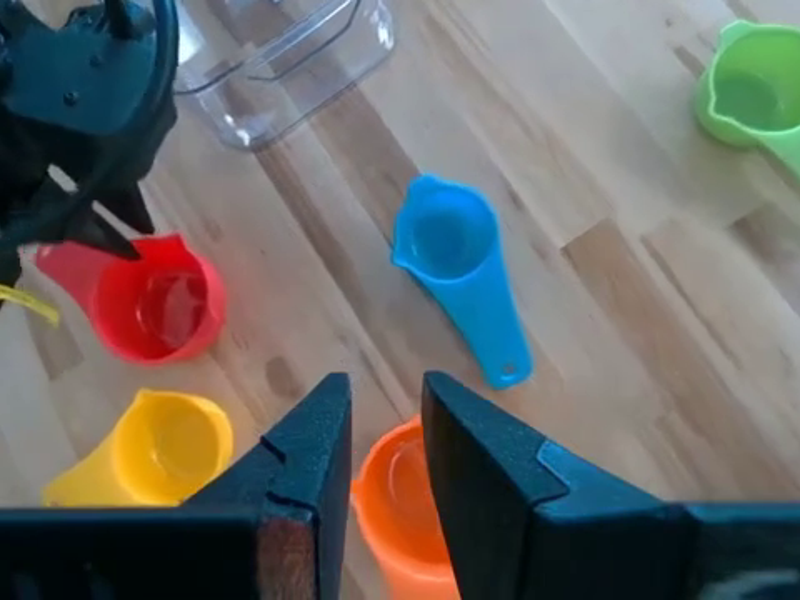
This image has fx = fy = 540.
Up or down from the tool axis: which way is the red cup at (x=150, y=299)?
down
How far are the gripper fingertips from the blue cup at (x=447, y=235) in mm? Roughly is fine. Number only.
249
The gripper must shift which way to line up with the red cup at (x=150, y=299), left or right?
left
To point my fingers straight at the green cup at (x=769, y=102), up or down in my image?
up
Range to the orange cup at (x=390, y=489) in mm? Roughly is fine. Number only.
315
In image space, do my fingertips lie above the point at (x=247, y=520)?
yes
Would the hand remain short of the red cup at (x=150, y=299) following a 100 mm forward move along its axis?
yes
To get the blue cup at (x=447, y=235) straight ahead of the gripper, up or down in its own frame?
down
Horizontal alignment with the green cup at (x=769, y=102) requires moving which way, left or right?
right
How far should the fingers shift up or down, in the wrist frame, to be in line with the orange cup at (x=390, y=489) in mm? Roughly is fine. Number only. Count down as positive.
158
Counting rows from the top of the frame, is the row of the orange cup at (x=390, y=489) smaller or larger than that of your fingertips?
larger
